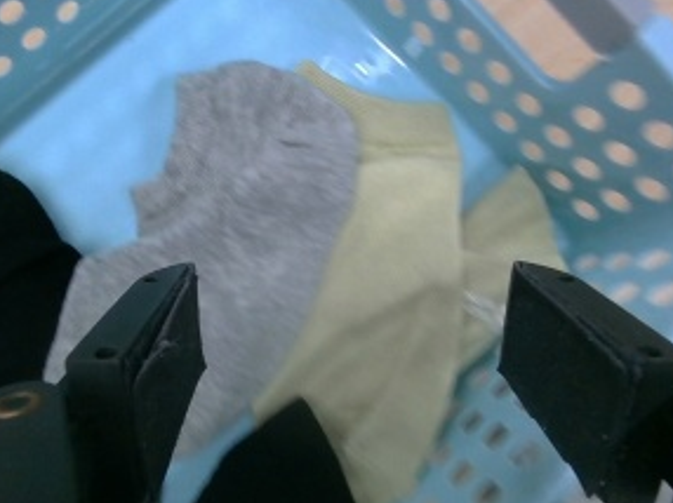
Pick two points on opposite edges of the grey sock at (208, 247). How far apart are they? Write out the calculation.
True size ≈ 7.4 cm
Edges: (136, 208), (309, 303)
Size in pixels = √((309 - 136)² + (303 - 208)²) = 197 px
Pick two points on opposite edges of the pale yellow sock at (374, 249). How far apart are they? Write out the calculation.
True size ≈ 13.8 cm
Edges: (345, 470), (395, 102)
Size in pixels = √((395 - 345)² + (470 - 102)²) = 371 px
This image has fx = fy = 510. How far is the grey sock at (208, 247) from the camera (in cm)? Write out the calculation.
Depth = focal length × true size / size in pixels = 510 × 7.4 / 197 = 19.2 cm
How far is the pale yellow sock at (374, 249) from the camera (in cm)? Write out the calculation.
Depth = focal length × true size / size in pixels = 510 × 13.8 / 371 = 19.0 cm
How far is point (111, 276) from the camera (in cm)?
17.1
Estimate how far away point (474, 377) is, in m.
0.184
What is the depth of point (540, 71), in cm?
16.4
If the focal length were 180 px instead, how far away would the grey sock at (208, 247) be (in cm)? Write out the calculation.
Depth = focal length × true size / size in pixels = 180 × 7.4 / 197 = 6.8 cm
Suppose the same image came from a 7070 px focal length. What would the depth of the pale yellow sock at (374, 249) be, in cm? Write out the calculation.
Depth = focal length × true size / size in pixels = 7070 × 13.8 / 371 = 263.0 cm
